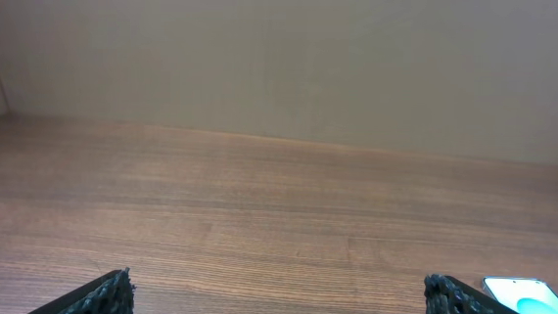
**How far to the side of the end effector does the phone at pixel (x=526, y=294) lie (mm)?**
right by 247 millimetres

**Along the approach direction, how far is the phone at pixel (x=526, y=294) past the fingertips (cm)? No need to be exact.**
about 17 centimetres

